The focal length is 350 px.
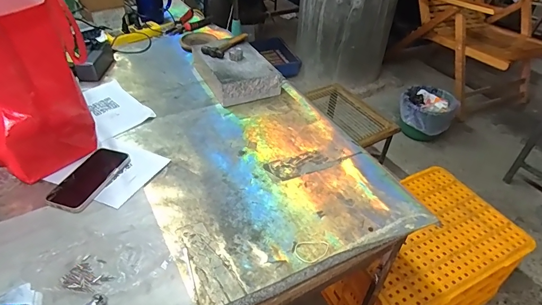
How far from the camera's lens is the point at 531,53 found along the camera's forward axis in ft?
5.267

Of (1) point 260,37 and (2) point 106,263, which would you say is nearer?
(2) point 106,263

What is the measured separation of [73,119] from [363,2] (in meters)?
1.260

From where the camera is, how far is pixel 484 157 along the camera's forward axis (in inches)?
58.42

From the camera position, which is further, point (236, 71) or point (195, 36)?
point (195, 36)

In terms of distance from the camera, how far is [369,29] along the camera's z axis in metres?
1.568

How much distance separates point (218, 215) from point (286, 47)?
1653mm

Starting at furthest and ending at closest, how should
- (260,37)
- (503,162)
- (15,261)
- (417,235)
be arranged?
(260,37)
(503,162)
(417,235)
(15,261)

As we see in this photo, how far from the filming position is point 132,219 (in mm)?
556

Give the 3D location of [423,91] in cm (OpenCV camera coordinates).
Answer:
(66.6, -26.5, 153.9)

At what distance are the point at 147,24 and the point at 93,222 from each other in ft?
2.321

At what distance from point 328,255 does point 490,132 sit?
4.635ft

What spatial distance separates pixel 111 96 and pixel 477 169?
1.378 m

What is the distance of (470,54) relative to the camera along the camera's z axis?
1.545 meters

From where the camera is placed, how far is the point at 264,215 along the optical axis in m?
0.582

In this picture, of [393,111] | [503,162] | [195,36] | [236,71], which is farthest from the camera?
[393,111]

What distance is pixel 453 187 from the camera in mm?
1035

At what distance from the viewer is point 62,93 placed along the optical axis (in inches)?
22.40

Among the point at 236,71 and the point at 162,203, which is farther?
the point at 236,71

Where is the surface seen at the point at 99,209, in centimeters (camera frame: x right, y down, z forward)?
(-27.9, 9.2, 57.2)

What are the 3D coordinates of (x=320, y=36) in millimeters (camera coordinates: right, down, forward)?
(224, -528, 1604)

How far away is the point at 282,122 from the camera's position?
0.770 meters

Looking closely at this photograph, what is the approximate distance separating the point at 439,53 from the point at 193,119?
166.8 centimetres
